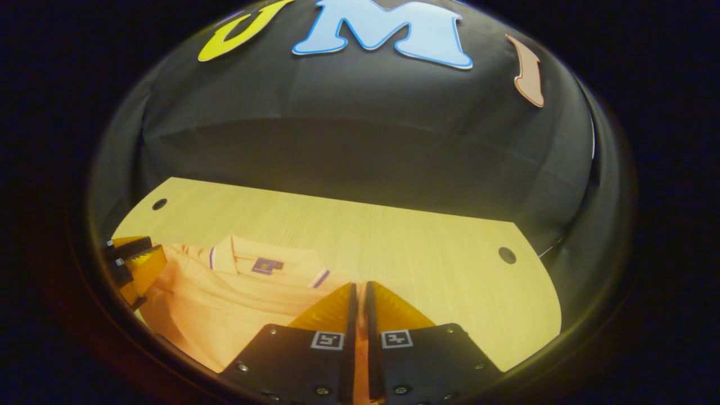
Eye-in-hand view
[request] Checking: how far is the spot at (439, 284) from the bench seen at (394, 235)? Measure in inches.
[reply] 4.6 inches
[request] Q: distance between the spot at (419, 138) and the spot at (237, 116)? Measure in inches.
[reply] 14.6 inches
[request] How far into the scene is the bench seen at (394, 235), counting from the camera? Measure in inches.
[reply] 11.4 inches
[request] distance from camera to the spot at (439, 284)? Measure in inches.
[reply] 8.3 inches
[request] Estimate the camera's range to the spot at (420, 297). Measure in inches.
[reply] 7.7 inches
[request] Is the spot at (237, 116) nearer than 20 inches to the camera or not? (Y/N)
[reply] Y
